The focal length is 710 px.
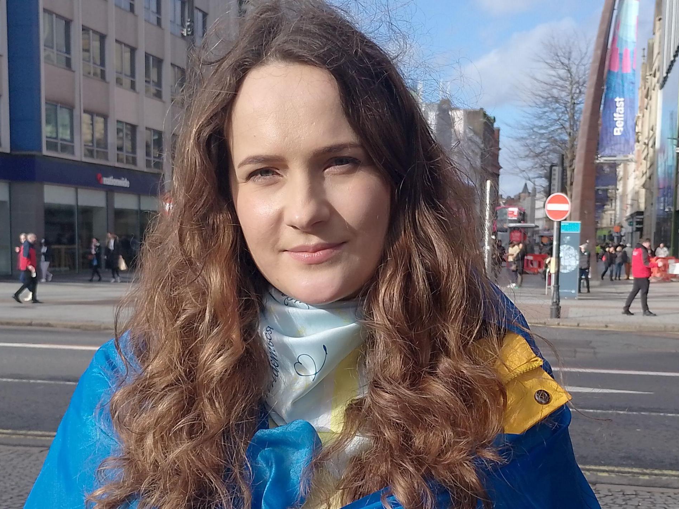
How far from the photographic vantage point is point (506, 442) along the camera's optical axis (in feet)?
4.02

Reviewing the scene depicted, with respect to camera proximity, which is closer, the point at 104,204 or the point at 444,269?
the point at 444,269

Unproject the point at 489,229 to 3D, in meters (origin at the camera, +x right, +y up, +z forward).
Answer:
(0.39, 0.07, 1.90)

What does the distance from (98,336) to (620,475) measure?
869 cm

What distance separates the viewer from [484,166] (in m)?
1.87

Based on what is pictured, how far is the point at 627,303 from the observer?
15.1 metres

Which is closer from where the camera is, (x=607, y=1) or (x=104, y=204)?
(x=607, y=1)

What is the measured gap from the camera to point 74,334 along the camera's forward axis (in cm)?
1141

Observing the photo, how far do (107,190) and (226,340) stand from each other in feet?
94.9

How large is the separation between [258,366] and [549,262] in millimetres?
20300

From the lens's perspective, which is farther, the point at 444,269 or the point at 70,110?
the point at 70,110

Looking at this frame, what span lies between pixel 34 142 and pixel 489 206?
82.3ft

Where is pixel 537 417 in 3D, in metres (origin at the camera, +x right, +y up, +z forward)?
(0.34, -0.28, 1.25)

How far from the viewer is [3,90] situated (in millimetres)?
23678

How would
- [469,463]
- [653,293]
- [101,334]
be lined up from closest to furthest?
[469,463] < [101,334] < [653,293]

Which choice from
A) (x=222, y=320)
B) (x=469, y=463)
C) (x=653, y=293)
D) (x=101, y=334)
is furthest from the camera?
(x=653, y=293)

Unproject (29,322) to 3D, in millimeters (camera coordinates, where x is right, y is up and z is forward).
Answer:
(-5573, -1229, 12634)

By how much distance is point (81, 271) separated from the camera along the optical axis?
2756cm

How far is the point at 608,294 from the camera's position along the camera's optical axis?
853 inches

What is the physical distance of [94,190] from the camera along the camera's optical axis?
2803 centimetres

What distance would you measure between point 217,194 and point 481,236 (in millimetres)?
619

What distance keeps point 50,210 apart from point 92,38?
732 cm

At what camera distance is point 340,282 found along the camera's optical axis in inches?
51.1
